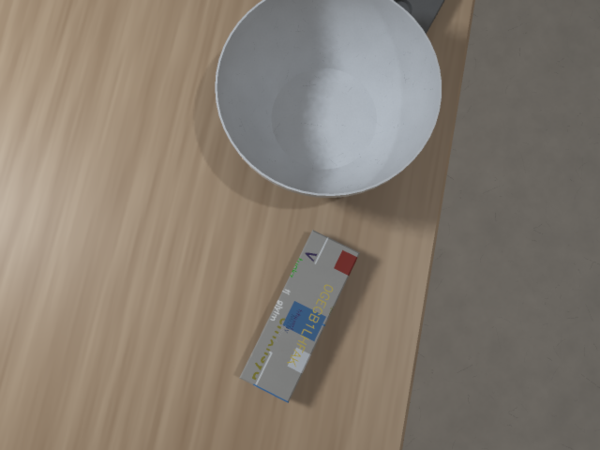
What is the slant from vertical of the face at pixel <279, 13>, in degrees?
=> 17
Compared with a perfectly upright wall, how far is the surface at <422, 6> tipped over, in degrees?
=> 90
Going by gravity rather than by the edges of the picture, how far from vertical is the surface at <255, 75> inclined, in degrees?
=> 36
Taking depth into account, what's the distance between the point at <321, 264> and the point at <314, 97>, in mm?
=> 104
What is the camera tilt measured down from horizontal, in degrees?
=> 81
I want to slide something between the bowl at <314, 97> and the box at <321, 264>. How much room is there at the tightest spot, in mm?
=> 23
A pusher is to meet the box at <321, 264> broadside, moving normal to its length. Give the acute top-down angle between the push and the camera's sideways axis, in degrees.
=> 26
